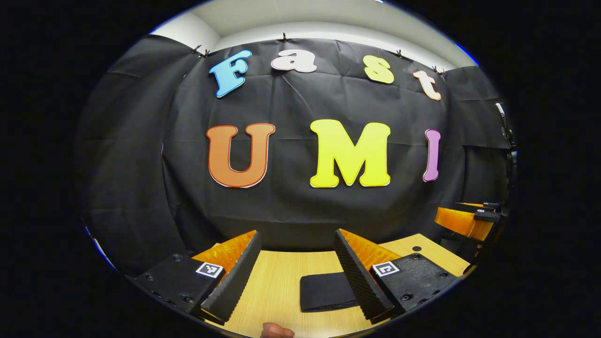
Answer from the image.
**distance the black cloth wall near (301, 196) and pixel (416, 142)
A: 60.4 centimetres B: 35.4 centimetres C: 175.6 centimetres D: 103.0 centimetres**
A

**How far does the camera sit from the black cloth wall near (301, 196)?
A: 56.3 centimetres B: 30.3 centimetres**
A

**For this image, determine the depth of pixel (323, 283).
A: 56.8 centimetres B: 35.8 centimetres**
B

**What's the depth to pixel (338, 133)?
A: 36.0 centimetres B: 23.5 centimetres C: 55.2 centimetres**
C

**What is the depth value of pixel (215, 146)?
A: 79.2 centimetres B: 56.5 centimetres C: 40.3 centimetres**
B

